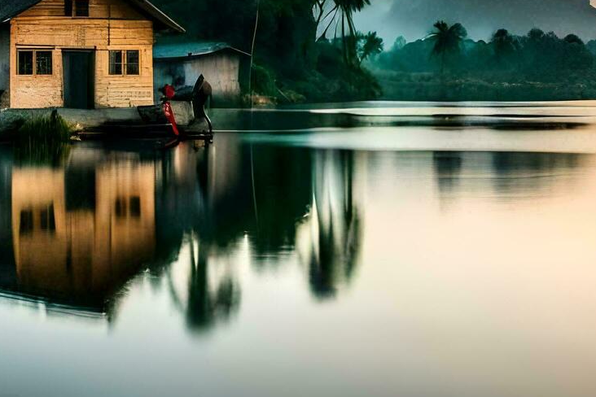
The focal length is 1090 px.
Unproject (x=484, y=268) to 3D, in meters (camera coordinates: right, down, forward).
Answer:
(1.92, 0.71, 11.35)

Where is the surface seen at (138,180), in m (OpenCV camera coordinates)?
(-3.05, -0.35, 20.85)

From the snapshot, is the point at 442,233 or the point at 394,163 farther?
the point at 394,163

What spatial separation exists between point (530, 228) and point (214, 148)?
17.6 metres

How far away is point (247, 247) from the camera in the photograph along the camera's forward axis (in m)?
12.5

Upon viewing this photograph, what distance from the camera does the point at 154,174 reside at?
22.3 metres

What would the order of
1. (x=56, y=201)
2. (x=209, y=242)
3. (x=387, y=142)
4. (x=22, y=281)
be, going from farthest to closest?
(x=387, y=142), (x=56, y=201), (x=209, y=242), (x=22, y=281)

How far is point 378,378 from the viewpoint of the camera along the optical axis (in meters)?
6.93

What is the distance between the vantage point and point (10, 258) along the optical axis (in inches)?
459

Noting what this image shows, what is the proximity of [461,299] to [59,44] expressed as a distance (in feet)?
93.9

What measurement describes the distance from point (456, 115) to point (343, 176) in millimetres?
44066

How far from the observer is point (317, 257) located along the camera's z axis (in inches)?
469

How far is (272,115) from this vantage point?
2466 inches

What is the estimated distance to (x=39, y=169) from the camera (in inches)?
936

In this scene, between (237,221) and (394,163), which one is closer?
(237,221)

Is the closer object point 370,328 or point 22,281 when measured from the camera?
point 370,328

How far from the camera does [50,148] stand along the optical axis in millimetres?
31012

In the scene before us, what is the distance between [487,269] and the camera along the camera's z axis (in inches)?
443

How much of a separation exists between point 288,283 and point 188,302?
4.24 ft

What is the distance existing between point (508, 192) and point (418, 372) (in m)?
12.4

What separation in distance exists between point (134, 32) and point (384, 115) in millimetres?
24876

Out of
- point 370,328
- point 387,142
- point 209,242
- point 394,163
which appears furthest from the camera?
point 387,142

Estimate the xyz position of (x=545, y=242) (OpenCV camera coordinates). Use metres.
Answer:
(2.94, 0.52, 13.17)
